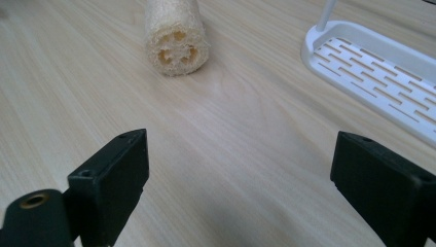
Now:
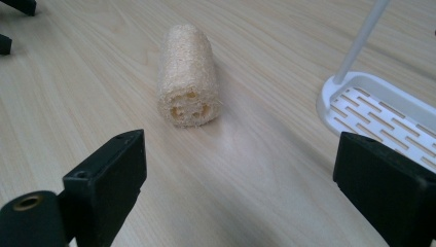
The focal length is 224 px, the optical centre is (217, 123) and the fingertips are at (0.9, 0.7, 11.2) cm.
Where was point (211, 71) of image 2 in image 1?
[197, 16]
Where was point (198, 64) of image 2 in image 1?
[184, 7]
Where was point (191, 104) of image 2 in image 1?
[179, 47]
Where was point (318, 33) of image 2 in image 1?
out of view
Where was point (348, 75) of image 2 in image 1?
[328, 24]
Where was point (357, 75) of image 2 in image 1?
[338, 24]
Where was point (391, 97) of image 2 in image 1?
[372, 41]
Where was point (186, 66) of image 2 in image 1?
[172, 8]
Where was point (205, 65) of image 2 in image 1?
[190, 9]
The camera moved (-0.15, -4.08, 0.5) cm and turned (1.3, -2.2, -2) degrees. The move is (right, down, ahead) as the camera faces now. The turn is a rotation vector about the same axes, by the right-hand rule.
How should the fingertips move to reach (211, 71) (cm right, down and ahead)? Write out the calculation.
In image 1: (197, 16)
Lens distortion: small
With the camera's turn undone = (197, 16) rotated by (-1.3, 2.2, 2) degrees = (209, 22)
Parallax in y = 22 - 71 = -49 px
Pixels from centre = 22 - 123 = -101 px
Depth = (focal length × move down - pixels from centre × move ahead) / parallax = (224 × (-4.08) - (-101) × 0.5) / (-49) = (-913.92 - (-50.5)) / (-49) = -863.42 / (-49) = 17.6 cm
Right of the camera = (x - centre x) × depth / focal length = (211 - 217) × 17.6 / 224 = -0.5 cm
Down from the camera = (y - centre y) × depth / focal length = (71 - 123) × 17.6 / 224 = -4.1 cm
From the fingertips = (right, down, depth) - fingertips = (-0.5, -4.1, 17.6) - (0.9, 0.7, 11.2) = (-1.4, -4.8, 6.4) cm
Would closing now pinch that exact spot? no
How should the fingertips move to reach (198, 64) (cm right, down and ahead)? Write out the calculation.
In image 1: (184, 7)
Lens distortion: small
With the camera's turn undone = (184, 7) rotated by (-1.3, 2.2, 2) degrees = (197, 13)
Parallax in y = 13 - 64 = -51 px
Pixels from centre = 13 - 123 = -110 px
Depth = (focal length × move down - pixels from centre × move ahead) / parallax = (224 × (-4.08) - (-110) × 0.5) / (-51) = (-913.92 - (-55)) / (-51) = -858.92 / (-51) = 16.8 cm
Right of the camera = (x - centre x) × depth / focal length = (198 - 217) × 16.8 / 224 = -1.4 cm
Down from the camera = (y - centre y) × depth / focal length = (64 - 123) × 16.8 / 224 = -4.4 cm
From the fingertips = (right, down, depth) - fingertips = (-1.4, -4.4, 16.8) - (0.9, 0.7, 11.2) = (-2.3, -5.1, 5.6) cm
Would closing now pinch that exact spot? no
